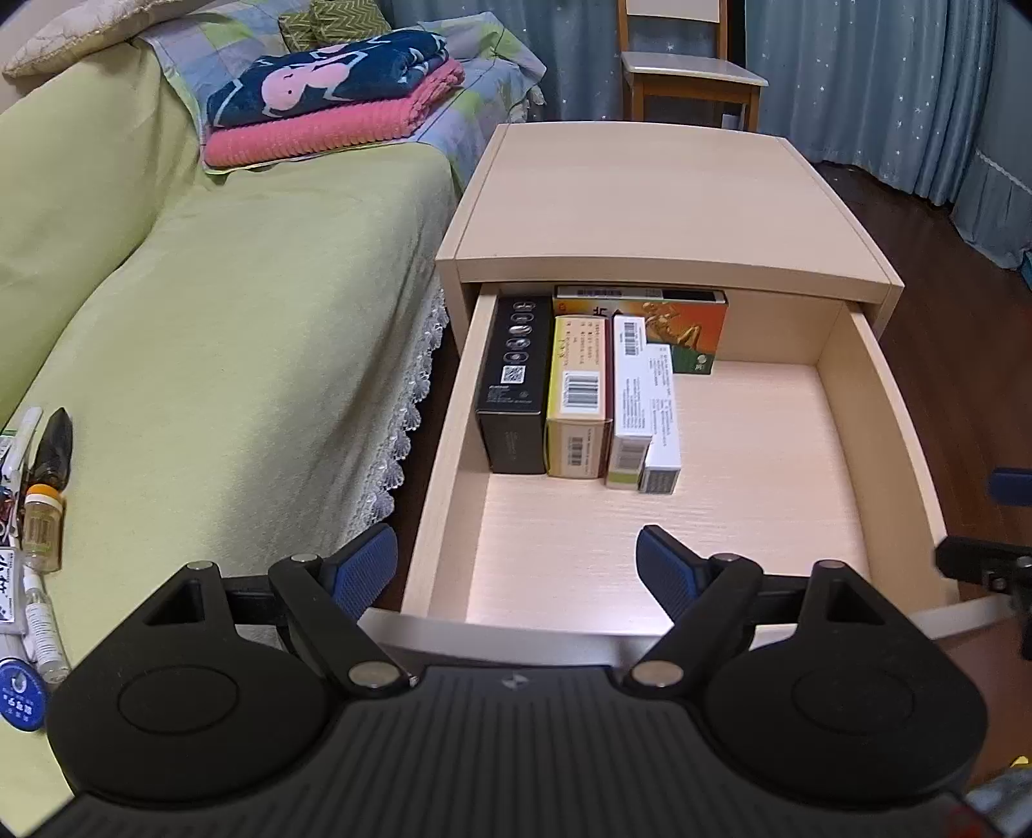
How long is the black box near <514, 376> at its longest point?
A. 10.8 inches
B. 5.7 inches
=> B
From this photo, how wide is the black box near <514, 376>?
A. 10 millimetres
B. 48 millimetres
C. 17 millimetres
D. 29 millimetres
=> B
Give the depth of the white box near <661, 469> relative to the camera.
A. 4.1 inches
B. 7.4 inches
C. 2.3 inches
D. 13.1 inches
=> D
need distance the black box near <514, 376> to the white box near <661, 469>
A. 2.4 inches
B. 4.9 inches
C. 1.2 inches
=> B
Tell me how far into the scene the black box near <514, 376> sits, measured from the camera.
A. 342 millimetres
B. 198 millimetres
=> A
